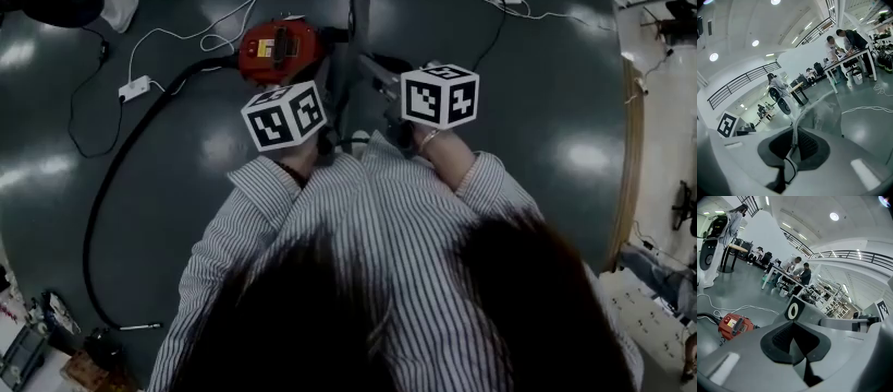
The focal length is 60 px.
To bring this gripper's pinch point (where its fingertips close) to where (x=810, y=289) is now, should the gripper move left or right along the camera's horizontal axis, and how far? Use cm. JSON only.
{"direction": "right", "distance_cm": 93.3}

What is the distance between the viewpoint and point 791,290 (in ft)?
8.398

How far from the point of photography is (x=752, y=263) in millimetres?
2460

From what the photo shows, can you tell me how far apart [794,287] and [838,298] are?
203.6 cm

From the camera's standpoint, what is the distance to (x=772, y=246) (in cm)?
291.8

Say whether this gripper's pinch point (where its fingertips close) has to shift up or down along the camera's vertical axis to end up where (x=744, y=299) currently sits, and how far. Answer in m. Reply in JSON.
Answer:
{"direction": "down", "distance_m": 0.065}

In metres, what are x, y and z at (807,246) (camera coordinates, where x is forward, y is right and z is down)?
(4.637, 1.251, -4.656)

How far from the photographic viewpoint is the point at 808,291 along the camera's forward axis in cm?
364.0

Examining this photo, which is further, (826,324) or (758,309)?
(758,309)

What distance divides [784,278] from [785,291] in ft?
3.308

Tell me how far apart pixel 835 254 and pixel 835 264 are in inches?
54.08

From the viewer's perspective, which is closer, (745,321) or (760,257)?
(745,321)

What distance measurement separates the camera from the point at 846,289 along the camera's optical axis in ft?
10.536

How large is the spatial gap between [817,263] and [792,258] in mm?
2654

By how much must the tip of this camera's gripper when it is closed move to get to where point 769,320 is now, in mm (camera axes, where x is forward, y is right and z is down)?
(819, -457, 428)

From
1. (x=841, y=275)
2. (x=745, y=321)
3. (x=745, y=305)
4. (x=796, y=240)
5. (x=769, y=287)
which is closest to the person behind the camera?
(x=745, y=321)

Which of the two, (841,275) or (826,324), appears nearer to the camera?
(826,324)

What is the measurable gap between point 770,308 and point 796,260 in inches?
67.63

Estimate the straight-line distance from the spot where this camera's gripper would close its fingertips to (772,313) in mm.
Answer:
1147

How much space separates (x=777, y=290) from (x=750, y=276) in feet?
3.619

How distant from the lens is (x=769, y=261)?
3151mm

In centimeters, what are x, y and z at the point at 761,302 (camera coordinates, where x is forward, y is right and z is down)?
(113.0, -73.0, 19.7)

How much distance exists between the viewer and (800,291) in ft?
6.167

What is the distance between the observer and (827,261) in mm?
2918

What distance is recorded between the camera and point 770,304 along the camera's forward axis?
128.9cm

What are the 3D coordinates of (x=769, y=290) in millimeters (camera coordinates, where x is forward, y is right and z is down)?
(1741, -823, -103)

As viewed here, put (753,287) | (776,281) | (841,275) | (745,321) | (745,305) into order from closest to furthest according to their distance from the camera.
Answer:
(745,321), (745,305), (753,287), (776,281), (841,275)
